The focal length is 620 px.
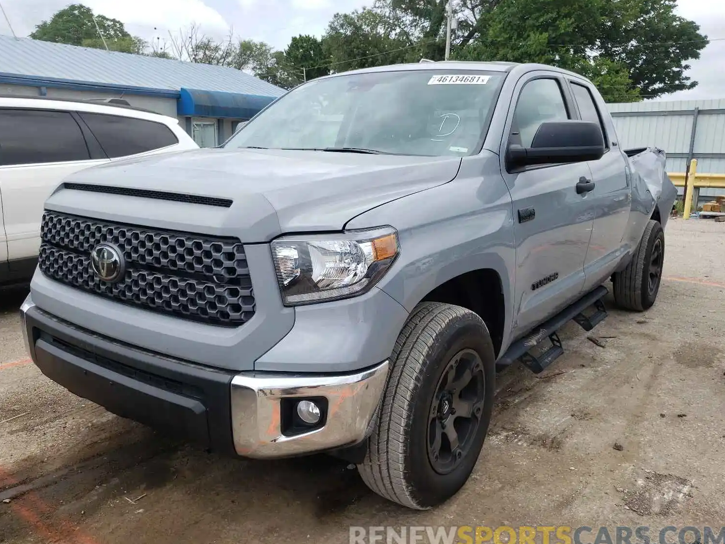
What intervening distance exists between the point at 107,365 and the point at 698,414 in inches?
127

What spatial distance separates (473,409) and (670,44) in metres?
41.6

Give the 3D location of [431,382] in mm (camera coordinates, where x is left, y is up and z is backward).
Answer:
(-256, -408, -2268)

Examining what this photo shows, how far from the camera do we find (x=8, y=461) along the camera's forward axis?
2.91 metres

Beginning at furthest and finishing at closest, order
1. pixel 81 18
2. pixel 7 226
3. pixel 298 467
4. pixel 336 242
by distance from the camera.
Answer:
pixel 81 18 → pixel 7 226 → pixel 298 467 → pixel 336 242

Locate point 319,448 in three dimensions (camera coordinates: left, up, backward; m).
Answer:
(0.15, -0.60, -2.07)

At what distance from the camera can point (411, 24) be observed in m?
42.8

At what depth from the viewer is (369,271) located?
206 centimetres

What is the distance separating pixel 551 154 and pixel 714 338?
10.3 feet

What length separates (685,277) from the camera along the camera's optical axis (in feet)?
24.2

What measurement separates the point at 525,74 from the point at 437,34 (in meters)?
40.5

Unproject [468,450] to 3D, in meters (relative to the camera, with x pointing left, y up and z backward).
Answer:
(-0.46, -0.77, -2.66)

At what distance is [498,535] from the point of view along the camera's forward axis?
7.97ft

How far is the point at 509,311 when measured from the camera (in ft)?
9.63

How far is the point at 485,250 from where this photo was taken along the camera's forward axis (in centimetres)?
263

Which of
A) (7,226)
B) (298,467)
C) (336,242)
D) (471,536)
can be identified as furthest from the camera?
(7,226)

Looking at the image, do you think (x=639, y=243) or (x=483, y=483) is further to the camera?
(x=639, y=243)

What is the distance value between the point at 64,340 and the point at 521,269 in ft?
6.68

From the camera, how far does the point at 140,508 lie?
8.38ft

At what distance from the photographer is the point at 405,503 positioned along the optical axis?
239 cm

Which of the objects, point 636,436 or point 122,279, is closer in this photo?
point 122,279

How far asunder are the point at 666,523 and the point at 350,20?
149ft

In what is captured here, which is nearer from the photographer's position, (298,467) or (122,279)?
(122,279)
